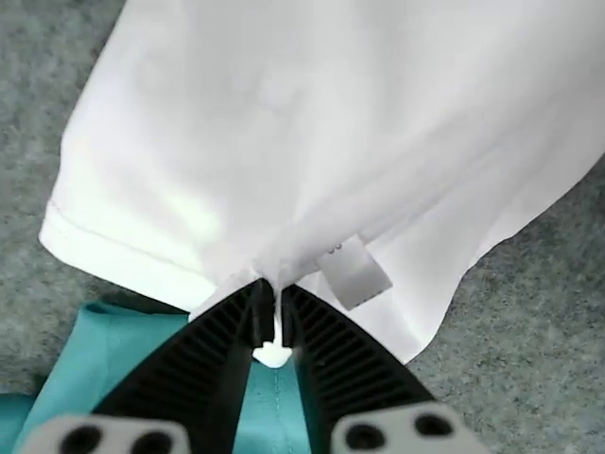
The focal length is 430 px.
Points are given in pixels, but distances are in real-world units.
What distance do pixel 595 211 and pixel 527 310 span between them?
4.6 centimetres

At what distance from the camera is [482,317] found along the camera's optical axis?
0.178 metres

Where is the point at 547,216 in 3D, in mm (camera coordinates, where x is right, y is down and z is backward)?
(95, -3, -160)

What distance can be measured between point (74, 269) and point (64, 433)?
11.7 cm

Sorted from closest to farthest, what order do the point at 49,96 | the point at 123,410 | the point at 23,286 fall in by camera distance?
the point at 123,410 → the point at 49,96 → the point at 23,286

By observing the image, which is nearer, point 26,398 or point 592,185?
point 592,185

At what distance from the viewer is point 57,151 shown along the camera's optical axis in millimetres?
160

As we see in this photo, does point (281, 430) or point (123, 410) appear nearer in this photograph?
point (123, 410)

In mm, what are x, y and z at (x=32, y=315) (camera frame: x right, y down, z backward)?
(-114, 41, -190)

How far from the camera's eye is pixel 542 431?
0.199 m

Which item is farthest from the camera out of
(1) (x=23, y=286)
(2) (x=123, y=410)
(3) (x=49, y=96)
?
(1) (x=23, y=286)

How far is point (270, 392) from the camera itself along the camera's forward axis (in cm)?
15.5

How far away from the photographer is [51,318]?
0.190 meters

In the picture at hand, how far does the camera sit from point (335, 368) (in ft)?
0.306

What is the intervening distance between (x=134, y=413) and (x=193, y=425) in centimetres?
1.1

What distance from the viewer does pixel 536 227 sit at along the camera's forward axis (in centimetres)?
16.2

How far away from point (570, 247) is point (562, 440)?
0.335 ft

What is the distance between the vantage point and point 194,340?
0.335 feet

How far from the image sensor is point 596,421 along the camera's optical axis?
0.642 feet

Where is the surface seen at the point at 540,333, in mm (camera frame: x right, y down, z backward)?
(104, 46, -179)

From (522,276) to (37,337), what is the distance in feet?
0.686

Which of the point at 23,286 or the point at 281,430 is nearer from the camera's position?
the point at 281,430
